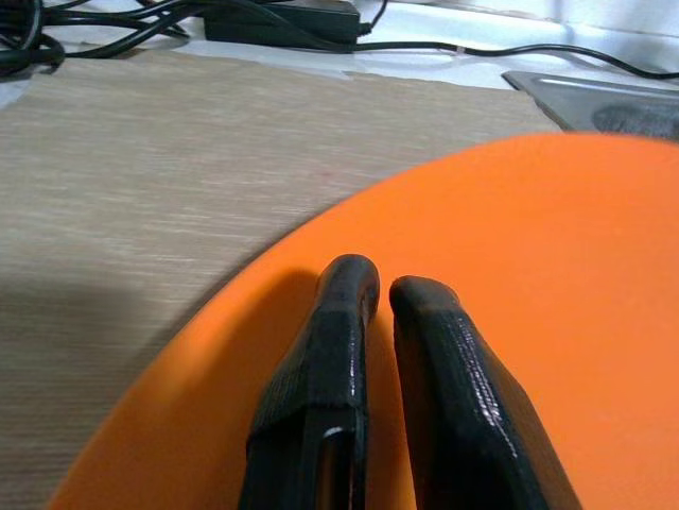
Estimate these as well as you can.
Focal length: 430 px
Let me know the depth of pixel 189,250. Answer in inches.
5.7 inches.
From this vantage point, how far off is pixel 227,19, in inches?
13.4 inches.
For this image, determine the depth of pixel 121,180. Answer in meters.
0.174 meters.
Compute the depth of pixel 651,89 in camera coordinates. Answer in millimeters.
392 millimeters.
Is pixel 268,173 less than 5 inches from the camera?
No.
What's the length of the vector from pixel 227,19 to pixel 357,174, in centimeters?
22.7 centimeters.
